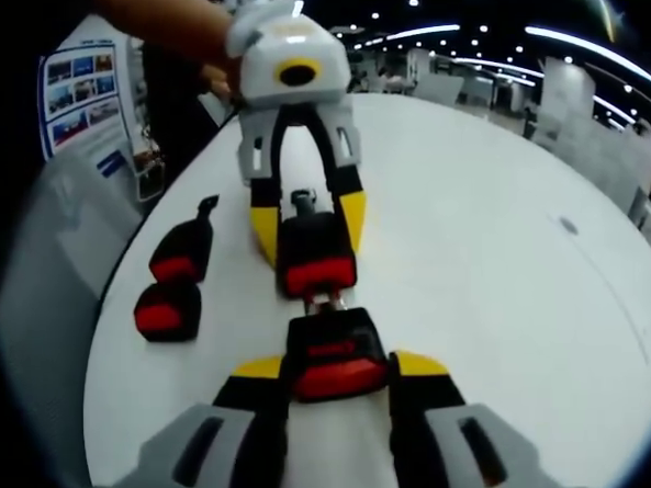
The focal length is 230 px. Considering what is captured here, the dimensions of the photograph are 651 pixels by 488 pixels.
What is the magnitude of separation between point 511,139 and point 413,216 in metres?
0.74

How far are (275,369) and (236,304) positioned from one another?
8.5 cm

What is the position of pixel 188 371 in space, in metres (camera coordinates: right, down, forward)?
(-0.092, 0.083, 0.117)

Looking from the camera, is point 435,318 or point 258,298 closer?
point 435,318

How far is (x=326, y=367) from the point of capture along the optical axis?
92 mm

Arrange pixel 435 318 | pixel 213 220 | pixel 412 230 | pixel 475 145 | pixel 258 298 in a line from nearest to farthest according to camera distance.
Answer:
pixel 435 318
pixel 258 298
pixel 412 230
pixel 213 220
pixel 475 145

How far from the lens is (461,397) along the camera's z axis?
0.187 feet

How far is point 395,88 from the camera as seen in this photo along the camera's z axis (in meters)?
4.05

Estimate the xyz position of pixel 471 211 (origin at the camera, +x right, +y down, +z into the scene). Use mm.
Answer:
(169, -40, 229)

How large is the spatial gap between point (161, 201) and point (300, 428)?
38.5cm

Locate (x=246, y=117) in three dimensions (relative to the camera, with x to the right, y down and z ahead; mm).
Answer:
(-61, -98, 153)

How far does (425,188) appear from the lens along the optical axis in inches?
10.63

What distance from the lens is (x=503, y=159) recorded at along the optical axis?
14.98 inches

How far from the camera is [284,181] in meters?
0.30

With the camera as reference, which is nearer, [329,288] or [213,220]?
[329,288]

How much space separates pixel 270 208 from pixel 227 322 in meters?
0.09

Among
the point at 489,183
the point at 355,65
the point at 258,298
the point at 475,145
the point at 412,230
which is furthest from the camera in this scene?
the point at 355,65

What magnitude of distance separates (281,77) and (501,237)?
246 millimetres

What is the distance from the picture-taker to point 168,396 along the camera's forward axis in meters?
0.10

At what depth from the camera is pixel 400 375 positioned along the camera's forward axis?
7.7 centimetres

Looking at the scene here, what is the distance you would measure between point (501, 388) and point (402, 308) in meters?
0.09

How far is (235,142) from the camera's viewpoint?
52.6 cm

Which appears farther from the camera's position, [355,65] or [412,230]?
[355,65]
